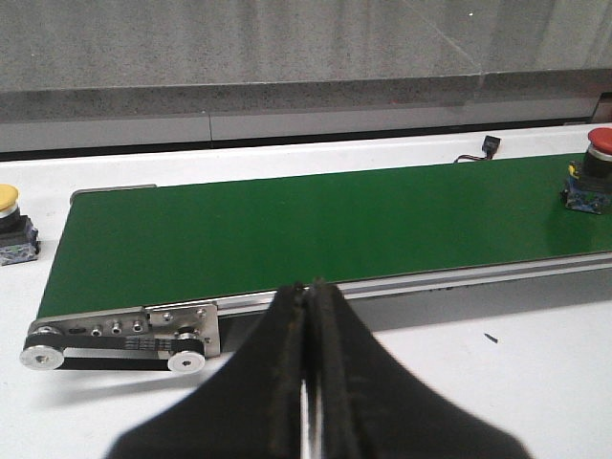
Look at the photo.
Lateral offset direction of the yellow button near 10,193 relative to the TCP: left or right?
left
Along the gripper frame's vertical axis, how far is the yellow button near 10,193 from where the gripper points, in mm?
down: 69
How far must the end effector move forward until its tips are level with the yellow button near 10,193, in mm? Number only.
328
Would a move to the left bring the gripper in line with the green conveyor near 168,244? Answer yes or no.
Yes
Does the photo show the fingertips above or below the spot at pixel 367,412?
Above
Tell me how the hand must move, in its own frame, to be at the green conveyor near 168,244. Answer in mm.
left: 115, down: 98, forward: 275
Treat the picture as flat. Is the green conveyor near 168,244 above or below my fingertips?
Above
